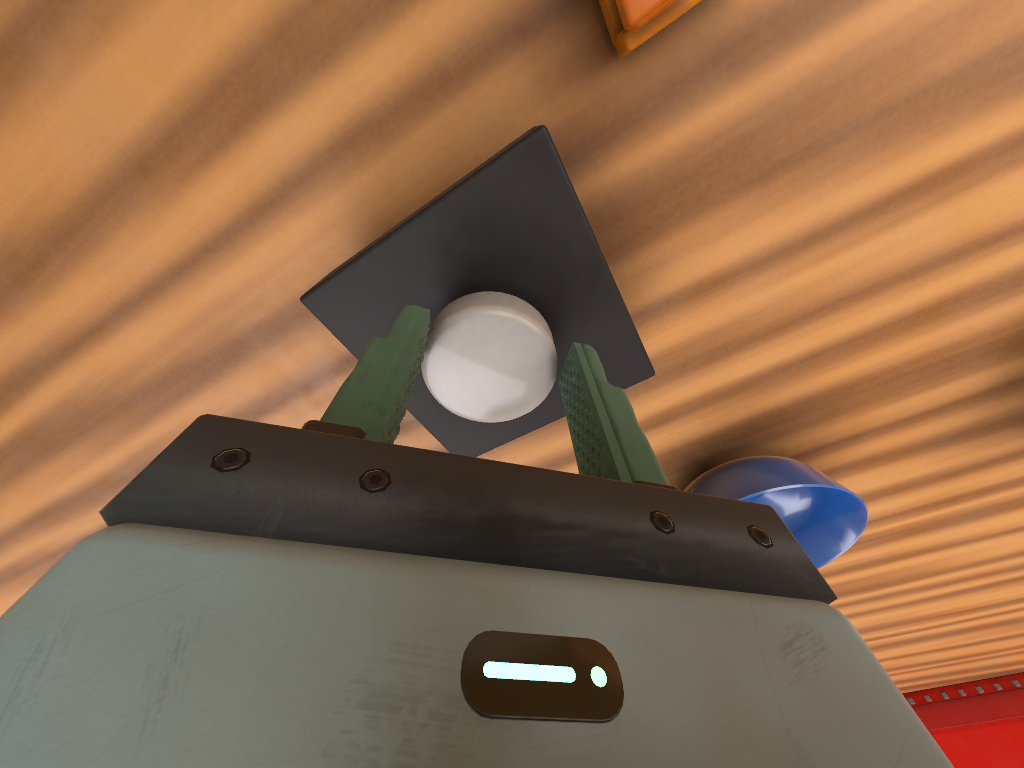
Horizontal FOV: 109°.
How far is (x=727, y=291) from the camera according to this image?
0.234 meters

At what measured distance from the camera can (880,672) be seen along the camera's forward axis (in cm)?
5.3

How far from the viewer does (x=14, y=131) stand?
178 millimetres

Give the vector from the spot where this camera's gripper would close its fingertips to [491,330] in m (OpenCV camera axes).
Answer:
(-0.003, -0.006, -0.005)

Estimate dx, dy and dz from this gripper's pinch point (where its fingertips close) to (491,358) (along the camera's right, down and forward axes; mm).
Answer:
(-3, 5, 2)

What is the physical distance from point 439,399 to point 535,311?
5.8cm

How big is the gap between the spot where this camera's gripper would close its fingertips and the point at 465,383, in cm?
2.3

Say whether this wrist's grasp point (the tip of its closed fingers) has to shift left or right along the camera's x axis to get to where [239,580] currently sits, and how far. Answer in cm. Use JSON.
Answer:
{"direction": "left", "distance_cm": 2.5}

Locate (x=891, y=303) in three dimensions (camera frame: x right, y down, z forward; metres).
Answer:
(0.252, -0.053, 0.242)

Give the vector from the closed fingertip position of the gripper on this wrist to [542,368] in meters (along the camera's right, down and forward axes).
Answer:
(0.019, 0.009, 0.005)

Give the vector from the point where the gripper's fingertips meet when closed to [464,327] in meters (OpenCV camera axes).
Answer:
(-0.013, -0.007, -0.007)

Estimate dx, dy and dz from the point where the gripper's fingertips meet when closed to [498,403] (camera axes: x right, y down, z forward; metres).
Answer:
(-0.001, 0.025, 0.016)

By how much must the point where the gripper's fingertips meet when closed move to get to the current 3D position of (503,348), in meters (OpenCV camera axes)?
(0.002, 0.001, -0.001)

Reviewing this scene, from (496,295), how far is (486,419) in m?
0.058

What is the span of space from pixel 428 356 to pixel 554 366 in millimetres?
54

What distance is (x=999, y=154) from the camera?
7.65 inches

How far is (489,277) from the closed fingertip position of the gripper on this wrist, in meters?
0.035

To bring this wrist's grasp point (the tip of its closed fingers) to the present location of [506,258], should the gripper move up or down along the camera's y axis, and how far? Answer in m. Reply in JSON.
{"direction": "up", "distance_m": 0.039}

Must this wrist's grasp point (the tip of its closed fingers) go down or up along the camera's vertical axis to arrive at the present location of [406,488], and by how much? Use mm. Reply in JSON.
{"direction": "down", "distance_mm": 32}

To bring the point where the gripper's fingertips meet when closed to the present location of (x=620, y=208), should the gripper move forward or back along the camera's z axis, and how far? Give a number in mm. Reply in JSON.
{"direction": "forward", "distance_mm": 53}
